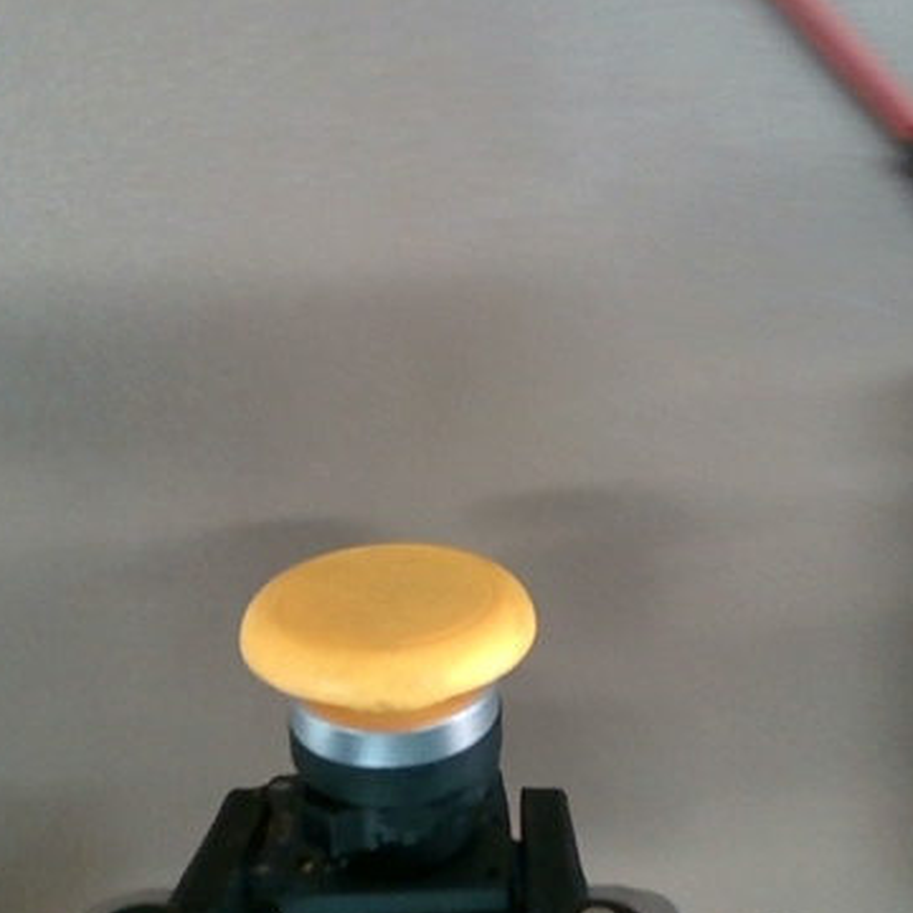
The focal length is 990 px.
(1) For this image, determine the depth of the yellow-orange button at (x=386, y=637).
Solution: From the viewpoint of this photo, the yellow-orange button at (x=386, y=637) is 13.1 cm away.
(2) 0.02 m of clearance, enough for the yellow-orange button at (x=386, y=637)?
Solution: No.
